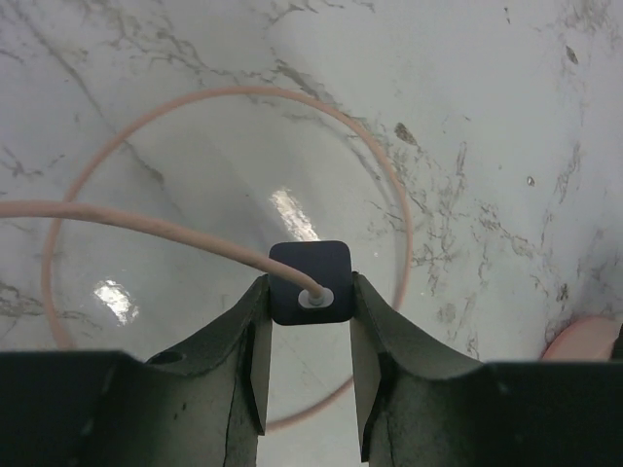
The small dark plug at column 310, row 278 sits 12 centimetres from the camera.
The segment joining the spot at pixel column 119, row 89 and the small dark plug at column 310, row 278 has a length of 11 centimetres.
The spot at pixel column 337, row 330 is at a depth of 20 centimetres.
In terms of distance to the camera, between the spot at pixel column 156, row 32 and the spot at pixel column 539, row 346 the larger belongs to the spot at pixel column 539, row 346.
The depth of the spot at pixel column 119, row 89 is 15 centimetres.
